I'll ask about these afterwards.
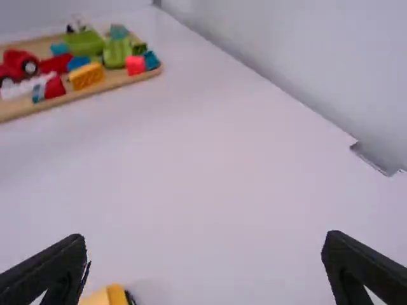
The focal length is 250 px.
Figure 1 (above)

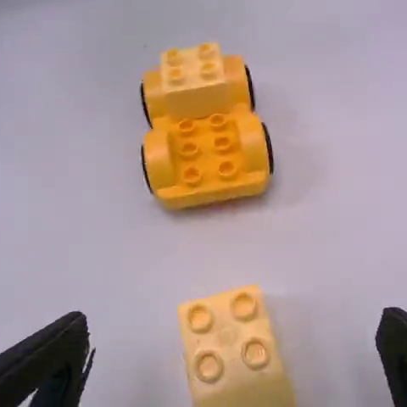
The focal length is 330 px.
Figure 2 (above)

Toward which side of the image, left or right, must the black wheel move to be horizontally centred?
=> Left
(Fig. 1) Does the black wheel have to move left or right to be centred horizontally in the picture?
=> Right
